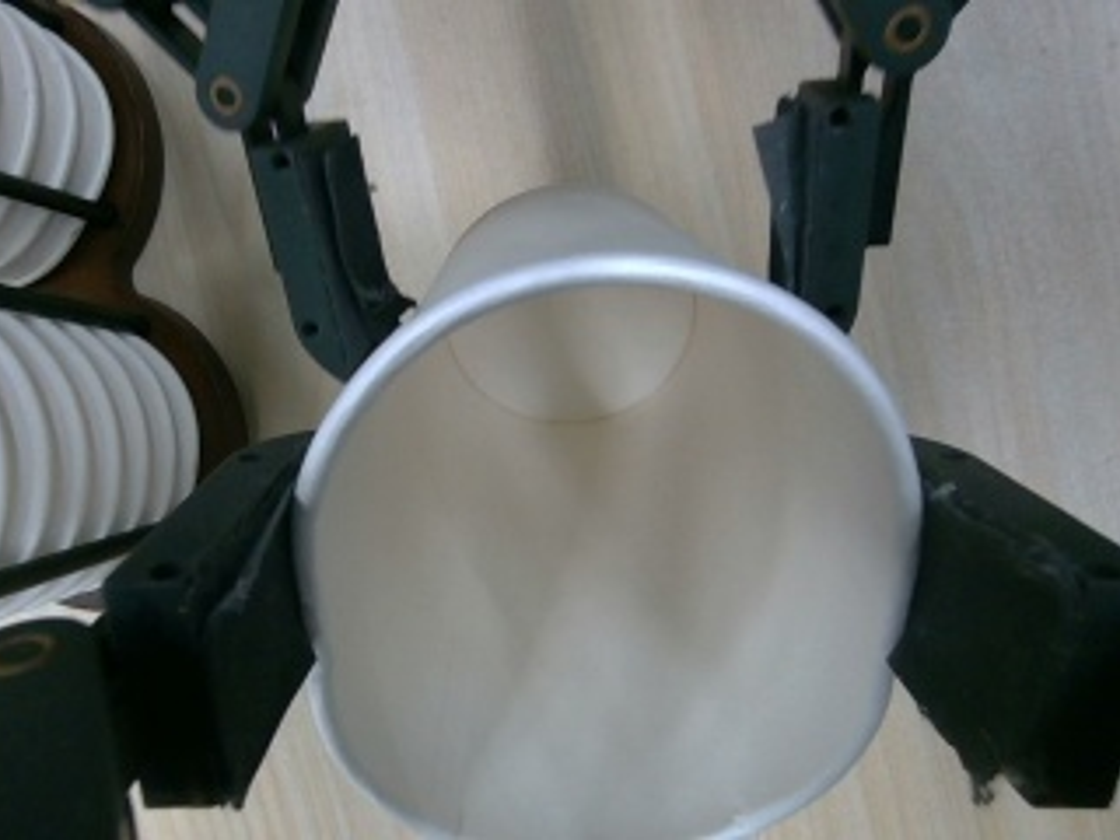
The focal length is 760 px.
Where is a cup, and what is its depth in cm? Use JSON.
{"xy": [607, 519], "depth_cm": 16.2}
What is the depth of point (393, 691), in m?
0.095
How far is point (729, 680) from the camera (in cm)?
10.4
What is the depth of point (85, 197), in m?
0.231
